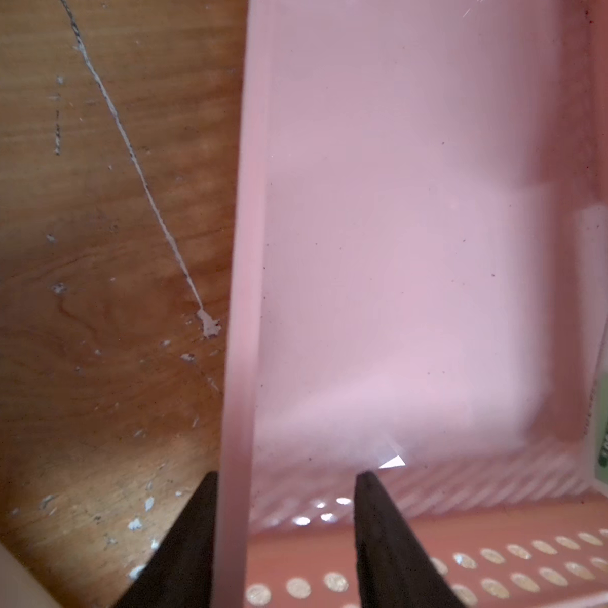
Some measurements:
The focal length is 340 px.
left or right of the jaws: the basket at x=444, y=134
right
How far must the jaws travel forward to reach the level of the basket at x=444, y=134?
12.9 cm
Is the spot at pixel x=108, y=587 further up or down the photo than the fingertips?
down
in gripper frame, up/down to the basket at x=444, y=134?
7.8 cm up
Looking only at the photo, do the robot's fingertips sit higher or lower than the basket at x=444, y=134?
lower
